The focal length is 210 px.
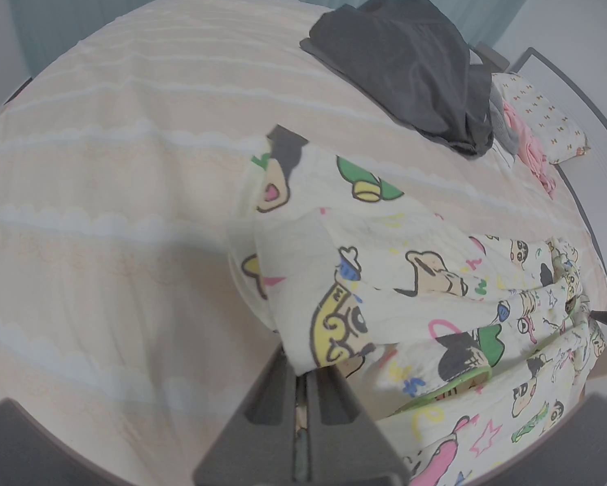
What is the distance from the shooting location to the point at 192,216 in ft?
0.35

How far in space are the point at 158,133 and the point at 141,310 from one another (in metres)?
0.12

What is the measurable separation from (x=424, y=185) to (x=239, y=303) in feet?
0.58

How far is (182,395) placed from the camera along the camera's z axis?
0.07 metres

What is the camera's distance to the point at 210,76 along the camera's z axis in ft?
0.55

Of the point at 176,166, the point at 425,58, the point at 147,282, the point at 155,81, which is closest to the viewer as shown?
the point at 147,282

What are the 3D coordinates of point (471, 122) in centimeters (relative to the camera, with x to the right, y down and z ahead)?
(20.3, -14.2, 18.9)

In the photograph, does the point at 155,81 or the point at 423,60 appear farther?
the point at 423,60

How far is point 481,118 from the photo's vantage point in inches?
7.47

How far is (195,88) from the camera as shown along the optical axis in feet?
0.51

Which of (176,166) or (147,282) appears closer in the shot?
(147,282)

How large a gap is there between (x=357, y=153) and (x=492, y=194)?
208 millimetres

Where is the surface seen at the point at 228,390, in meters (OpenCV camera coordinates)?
(-0.032, 0.065, 0.079)

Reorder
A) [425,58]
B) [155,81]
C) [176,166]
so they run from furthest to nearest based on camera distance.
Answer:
[425,58] → [155,81] → [176,166]

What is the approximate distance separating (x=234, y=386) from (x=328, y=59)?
13.76 inches

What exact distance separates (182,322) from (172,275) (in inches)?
0.93

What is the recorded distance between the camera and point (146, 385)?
7.0 cm

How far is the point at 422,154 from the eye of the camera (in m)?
0.19

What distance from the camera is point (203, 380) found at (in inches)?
3.09

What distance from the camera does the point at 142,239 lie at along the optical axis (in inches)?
3.75

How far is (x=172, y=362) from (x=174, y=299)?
29 mm

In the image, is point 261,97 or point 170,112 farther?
point 261,97

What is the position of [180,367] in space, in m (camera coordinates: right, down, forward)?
(-0.054, 0.056, 0.078)
